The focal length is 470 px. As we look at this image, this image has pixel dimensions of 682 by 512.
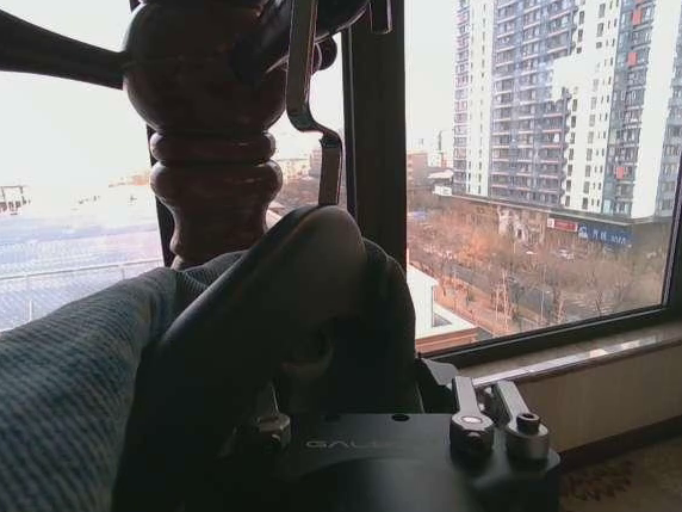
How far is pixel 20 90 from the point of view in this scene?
0.99 metres

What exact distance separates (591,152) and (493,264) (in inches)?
18.68

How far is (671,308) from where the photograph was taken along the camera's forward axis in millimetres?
1669

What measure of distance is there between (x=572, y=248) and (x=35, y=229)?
61.25 inches

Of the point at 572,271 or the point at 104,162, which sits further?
the point at 572,271

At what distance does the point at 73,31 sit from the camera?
3.263 feet

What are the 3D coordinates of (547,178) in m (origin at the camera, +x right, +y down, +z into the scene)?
(0.639, -0.239, 1.444)

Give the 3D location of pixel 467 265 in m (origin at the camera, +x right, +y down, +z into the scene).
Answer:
(0.389, 0.029, 1.428)

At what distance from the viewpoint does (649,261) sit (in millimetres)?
1668

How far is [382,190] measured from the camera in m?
1.27

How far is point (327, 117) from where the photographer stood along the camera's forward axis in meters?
1.20

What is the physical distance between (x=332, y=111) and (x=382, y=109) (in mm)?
129

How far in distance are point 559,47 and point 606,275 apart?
777 millimetres

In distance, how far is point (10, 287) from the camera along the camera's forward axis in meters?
1.07

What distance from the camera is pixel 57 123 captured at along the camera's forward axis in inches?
40.35

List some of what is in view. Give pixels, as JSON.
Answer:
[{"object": "black clothes hanger", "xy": [261, 306]}]

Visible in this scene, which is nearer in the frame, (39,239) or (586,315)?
(39,239)
